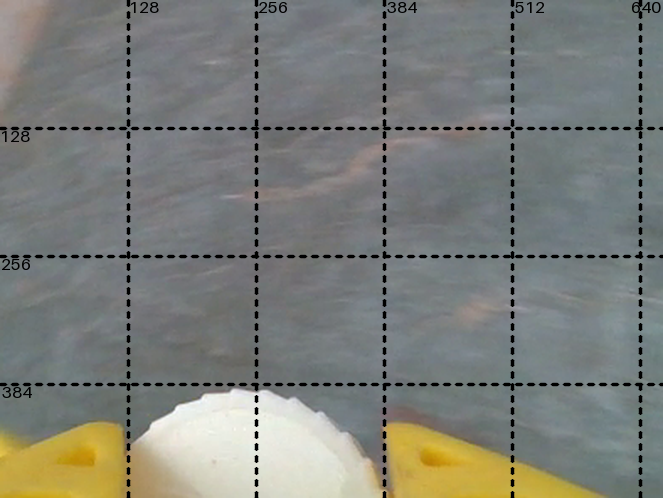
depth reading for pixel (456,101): 37 centimetres
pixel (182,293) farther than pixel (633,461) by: 15 centimetres
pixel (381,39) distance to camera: 41 centimetres
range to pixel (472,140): 36 centimetres
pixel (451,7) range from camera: 39 centimetres
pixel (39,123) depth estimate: 59 centimetres
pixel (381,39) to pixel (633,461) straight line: 27 centimetres
